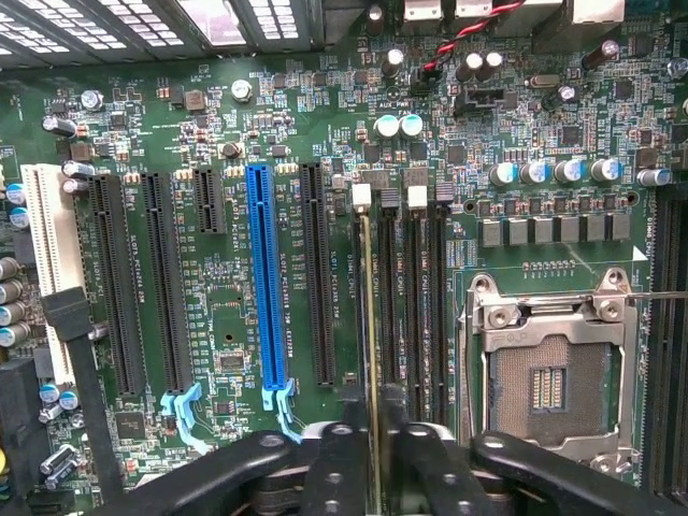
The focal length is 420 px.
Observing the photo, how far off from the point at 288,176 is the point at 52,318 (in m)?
0.102

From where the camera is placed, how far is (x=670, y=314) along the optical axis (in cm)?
17.4

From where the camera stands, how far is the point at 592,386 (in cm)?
18.1

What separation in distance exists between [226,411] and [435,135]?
0.146m

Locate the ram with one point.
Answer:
(371, 323)

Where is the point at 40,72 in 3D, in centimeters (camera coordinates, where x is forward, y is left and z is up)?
(16.3, 11.8, 7.5)

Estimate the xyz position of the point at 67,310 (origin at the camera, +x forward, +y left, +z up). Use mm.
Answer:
(157, 103, -17)

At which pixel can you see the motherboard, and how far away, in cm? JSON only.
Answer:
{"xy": [354, 129], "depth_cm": 16.8}

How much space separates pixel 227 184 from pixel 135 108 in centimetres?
4.6

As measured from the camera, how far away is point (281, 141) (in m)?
0.168

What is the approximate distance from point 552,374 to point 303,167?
13.7 centimetres

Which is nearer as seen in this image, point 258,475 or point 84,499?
point 258,475

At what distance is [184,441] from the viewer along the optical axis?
17.0 cm

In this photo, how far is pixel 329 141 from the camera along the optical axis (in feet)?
0.552

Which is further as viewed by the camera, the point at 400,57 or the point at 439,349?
the point at 439,349

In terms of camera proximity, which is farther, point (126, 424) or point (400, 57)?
point (126, 424)

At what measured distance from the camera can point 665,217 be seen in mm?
169

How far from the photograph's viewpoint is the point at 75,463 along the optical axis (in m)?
0.188

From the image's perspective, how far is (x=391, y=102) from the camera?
0.166m
